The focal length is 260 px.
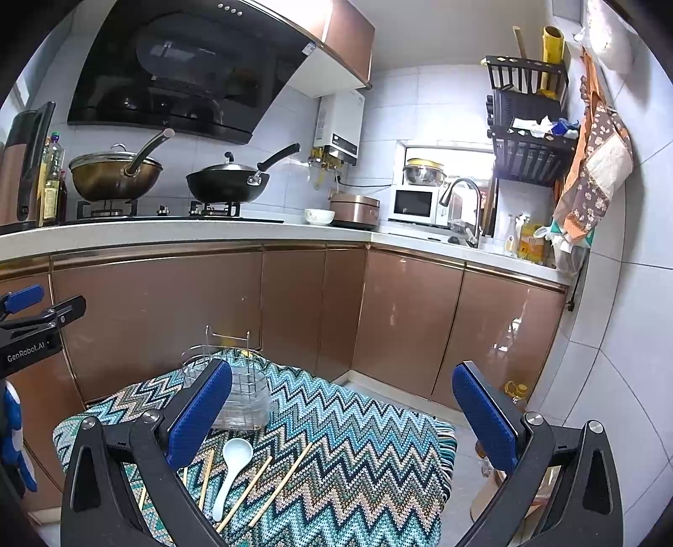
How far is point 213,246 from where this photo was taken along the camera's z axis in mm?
566

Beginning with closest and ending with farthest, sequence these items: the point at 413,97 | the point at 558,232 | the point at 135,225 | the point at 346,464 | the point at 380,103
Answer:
1. the point at 346,464
2. the point at 135,225
3. the point at 558,232
4. the point at 413,97
5. the point at 380,103

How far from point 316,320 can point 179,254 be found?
598 mm

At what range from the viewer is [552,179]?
0.93m

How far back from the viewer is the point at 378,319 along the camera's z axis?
3.979ft

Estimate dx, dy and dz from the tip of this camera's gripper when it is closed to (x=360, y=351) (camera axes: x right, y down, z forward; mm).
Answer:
(95, 294, 1165)

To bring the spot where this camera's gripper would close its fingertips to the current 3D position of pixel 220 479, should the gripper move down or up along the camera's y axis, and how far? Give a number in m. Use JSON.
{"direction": "down", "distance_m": 0.246}

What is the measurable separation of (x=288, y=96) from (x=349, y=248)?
104.8 cm

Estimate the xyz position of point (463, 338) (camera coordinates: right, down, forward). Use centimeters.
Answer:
(50.9, 21.8, 99.2)

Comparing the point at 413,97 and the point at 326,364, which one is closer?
the point at 326,364

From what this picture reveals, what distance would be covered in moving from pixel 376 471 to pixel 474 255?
34.08 inches

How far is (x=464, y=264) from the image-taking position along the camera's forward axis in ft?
3.15

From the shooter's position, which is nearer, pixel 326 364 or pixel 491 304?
pixel 491 304

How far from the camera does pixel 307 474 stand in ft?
1.04

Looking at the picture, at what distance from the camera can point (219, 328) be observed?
634 mm

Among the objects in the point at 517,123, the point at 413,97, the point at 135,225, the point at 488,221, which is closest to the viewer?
the point at 135,225

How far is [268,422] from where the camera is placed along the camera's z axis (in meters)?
0.42

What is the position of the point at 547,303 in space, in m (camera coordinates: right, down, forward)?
(0.794, 0.066, 0.774)

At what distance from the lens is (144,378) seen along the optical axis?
461 millimetres

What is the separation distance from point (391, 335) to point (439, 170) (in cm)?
108.0

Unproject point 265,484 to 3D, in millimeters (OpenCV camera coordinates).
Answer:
(-111, 288, 284)

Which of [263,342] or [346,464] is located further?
[263,342]

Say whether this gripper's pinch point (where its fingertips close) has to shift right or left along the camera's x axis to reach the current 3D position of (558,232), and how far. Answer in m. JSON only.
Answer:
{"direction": "right", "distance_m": 0.684}

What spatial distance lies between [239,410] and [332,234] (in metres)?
0.70

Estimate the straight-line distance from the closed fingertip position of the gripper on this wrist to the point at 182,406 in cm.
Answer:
8.1

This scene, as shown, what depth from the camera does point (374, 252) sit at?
3.890 ft

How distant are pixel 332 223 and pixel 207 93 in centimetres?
104.8
